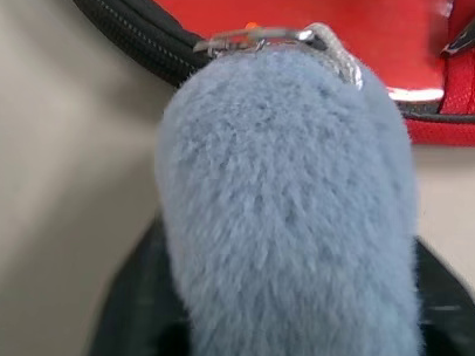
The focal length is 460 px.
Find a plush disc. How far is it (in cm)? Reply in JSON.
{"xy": [288, 231], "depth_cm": 5.8}
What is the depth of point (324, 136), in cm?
6.4
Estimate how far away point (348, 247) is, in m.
0.058
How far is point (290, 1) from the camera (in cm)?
14.4
